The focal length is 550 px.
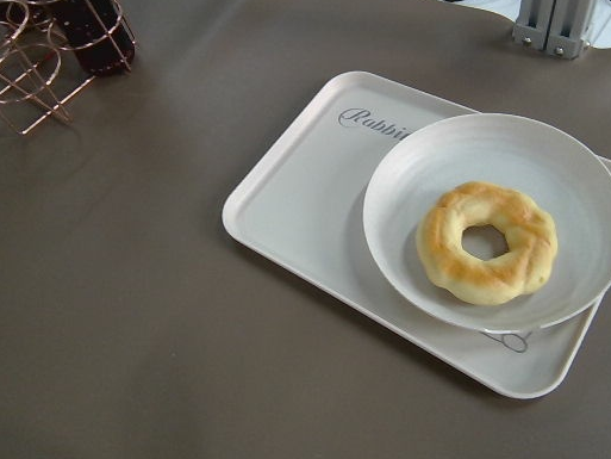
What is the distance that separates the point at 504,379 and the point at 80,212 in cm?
41.0

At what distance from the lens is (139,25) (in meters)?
0.68

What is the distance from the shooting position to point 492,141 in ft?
1.57

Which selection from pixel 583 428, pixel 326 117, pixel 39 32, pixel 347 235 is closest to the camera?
pixel 583 428

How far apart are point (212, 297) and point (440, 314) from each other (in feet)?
0.62

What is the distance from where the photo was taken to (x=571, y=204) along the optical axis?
43.8 centimetres

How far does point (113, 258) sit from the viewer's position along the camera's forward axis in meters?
0.51

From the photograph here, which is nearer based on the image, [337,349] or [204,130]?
[337,349]

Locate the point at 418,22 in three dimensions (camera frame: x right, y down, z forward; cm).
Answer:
(12.3, -22.6, 59.3)

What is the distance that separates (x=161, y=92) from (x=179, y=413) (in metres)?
0.35

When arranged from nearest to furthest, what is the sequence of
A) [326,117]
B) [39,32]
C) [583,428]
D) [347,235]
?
[583,428], [347,235], [326,117], [39,32]

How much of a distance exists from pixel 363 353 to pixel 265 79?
32.2 centimetres

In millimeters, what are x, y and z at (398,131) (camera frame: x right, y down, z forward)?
(88, -93, 517)

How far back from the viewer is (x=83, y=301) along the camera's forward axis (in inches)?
19.22

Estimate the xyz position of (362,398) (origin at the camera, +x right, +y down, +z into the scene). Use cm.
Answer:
(4.1, 12.2, 39.9)

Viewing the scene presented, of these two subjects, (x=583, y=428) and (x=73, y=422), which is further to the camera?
(x=73, y=422)

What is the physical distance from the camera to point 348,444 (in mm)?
385

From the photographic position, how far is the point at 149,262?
0.50m

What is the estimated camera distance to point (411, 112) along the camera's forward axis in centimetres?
52.7

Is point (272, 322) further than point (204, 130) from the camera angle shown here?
No

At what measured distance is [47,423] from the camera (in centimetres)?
43.5

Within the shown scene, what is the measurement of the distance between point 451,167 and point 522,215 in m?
0.09

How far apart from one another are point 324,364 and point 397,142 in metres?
0.22
